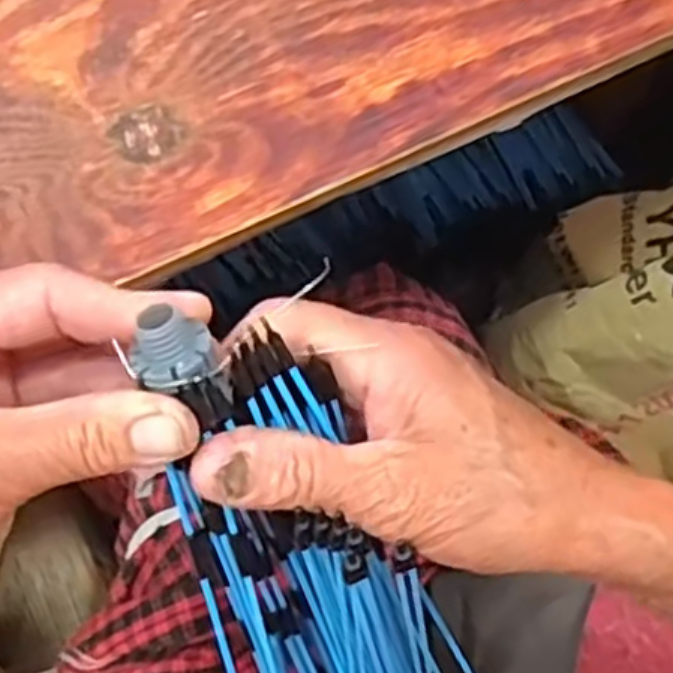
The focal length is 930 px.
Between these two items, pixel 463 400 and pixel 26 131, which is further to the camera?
pixel 26 131

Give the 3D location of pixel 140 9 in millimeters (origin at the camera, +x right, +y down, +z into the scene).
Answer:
(-89, -149, 430)

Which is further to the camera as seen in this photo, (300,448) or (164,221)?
(164,221)

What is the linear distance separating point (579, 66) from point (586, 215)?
542mm

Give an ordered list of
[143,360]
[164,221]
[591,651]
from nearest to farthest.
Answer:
[143,360] → [164,221] → [591,651]

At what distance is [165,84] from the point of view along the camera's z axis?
41.6 cm

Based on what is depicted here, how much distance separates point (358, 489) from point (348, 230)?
759 mm

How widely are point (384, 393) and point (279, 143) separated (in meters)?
0.169

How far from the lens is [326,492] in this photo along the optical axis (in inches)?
10.61

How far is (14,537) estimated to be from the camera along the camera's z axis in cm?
92.7

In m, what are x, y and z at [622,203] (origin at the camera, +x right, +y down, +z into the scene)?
(0.288, -0.134, 0.919)

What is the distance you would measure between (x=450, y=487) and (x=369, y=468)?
2.4 cm

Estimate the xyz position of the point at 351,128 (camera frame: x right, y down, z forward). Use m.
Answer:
(0.007, -0.092, 0.410)

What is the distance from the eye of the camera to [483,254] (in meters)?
1.081

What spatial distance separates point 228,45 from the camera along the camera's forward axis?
0.422 metres

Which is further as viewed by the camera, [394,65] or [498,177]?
[498,177]

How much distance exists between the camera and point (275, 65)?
41.9 centimetres

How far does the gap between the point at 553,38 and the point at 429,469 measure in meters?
0.245

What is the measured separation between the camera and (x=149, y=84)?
1.368 feet

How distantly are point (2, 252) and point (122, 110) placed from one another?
0.081m

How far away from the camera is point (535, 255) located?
42.07 inches

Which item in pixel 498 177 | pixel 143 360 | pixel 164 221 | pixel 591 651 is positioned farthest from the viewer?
pixel 498 177

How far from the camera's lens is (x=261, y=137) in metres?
0.408
